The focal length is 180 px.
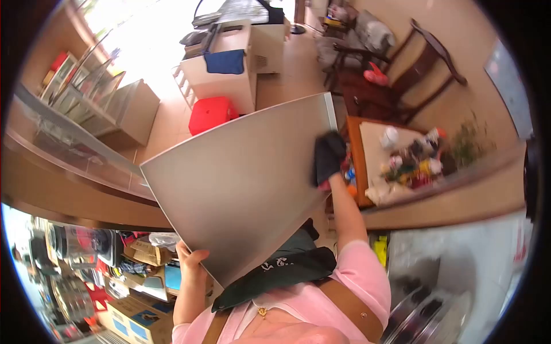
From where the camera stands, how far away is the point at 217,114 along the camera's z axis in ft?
4.020

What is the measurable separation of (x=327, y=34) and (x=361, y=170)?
85.40 inches

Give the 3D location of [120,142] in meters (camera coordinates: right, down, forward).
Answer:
(-1.758, -0.426, 1.484)

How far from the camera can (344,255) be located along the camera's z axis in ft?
1.020

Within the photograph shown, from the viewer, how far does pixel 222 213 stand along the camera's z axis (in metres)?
0.461

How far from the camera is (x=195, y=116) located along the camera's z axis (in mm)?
1201

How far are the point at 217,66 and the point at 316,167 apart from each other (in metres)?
0.950

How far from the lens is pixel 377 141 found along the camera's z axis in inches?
32.52

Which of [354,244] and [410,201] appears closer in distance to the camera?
[354,244]

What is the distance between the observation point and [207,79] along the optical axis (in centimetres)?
108.5

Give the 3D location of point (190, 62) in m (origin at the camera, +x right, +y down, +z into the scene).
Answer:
(-0.554, -0.816, 0.941)

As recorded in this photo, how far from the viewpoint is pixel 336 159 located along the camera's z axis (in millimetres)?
570

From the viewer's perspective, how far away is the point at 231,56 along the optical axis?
2.998ft

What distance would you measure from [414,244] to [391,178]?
1.057 feet

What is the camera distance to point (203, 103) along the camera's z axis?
1.190 meters

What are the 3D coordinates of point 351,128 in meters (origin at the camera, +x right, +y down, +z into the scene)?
(0.456, -0.277, 0.873)

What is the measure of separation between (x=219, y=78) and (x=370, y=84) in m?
1.249

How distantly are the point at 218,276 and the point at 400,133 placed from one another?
1.385 meters

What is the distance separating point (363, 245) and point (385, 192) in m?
0.467
